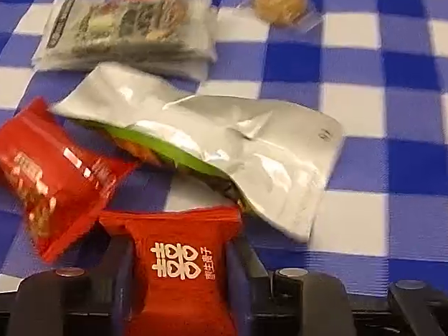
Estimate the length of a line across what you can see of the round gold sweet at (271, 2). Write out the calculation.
Actual size ≈ 2.9 cm
Edge pixels: (252, 0), (308, 8)
Size in the image = √((308 - 252)² + (8 - 0)²) = 57 px
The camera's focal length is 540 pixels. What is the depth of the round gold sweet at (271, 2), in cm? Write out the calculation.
Distance = focal length × actual size / size in the image = 540 × 2.9 / 57 = 27.5 cm
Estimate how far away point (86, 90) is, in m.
0.22
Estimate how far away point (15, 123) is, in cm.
20.7
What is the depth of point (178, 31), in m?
0.24
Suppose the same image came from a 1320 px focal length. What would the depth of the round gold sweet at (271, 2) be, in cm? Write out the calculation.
Distance = focal length × actual size / size in the image = 1320 × 2.9 / 57 = 67.2 cm
